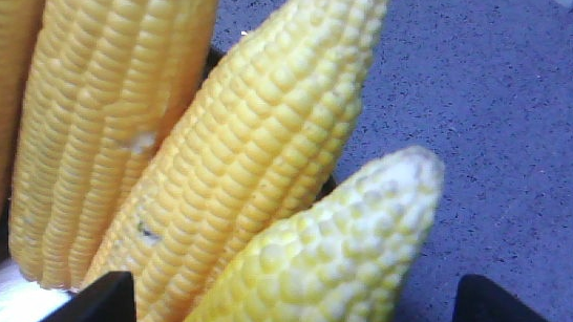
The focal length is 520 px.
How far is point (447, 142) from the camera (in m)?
0.356
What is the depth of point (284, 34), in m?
0.123
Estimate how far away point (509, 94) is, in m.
0.383
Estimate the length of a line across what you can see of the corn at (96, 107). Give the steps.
Physical size ≈ 4.2 cm
Edge pixels: (26, 91), (171, 125)
Size in the image = sqrt((171 - 26)^2 + (125 - 91)^2) = 149 px
